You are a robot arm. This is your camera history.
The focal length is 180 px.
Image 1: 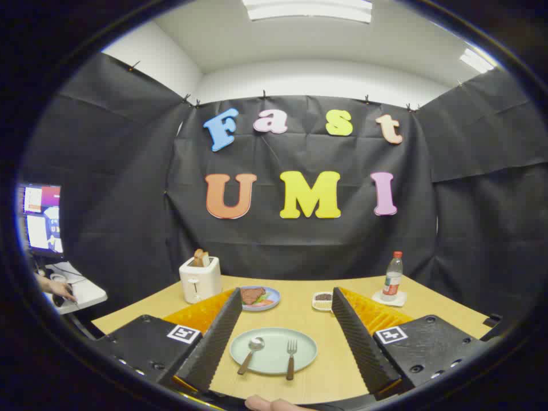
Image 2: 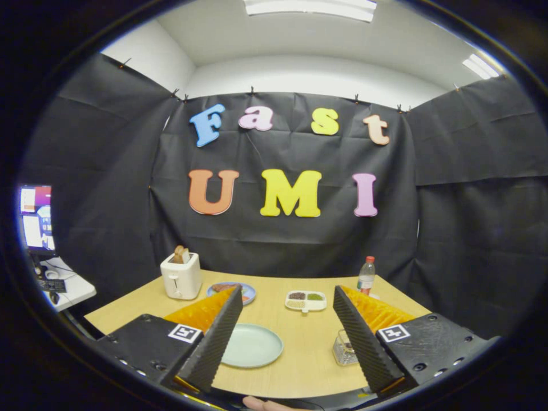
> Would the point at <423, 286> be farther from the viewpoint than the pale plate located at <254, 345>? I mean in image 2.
yes
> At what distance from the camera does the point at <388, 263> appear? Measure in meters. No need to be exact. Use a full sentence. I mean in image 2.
The z-distance from the camera to the point at <388, 263> is 0.99m.
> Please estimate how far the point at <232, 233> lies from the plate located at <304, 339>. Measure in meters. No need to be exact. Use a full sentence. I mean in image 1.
The actual distance between the point at <232, 233> and the plate located at <304, 339> is close to 0.82m.
